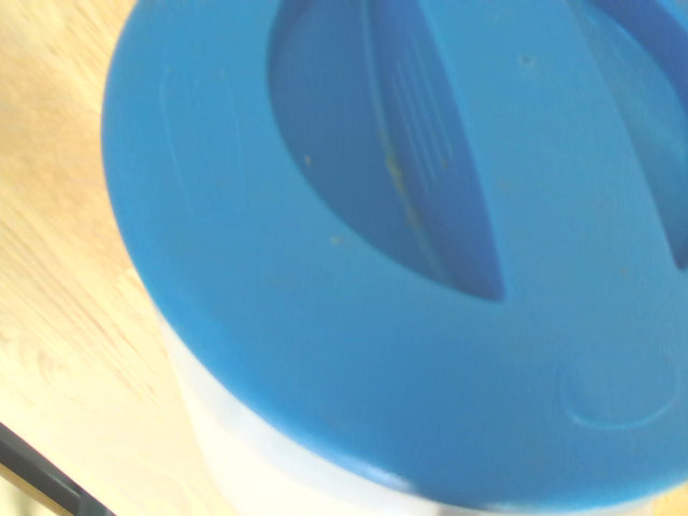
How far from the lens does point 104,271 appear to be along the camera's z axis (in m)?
0.340

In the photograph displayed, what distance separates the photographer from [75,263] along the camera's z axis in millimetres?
335

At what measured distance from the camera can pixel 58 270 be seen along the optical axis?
0.334 meters

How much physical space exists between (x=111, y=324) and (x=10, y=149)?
0.104m

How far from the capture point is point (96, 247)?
33.3 centimetres

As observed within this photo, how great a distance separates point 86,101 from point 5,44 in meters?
0.039

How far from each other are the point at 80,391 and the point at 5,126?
15.3 cm

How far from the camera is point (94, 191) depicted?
1.050 feet

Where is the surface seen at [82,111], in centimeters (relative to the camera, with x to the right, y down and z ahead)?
(-12.1, -6.5, 30.2)

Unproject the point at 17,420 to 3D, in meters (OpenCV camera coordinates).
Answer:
(-0.183, 0.094, 0.368)

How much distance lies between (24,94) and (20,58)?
0.62 inches

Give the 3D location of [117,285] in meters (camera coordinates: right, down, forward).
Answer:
(-0.120, 0.017, 0.345)

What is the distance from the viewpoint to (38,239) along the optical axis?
32.5 centimetres

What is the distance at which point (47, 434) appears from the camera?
0.377 m

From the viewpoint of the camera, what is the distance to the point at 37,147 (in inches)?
11.98

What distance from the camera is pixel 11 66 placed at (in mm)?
285
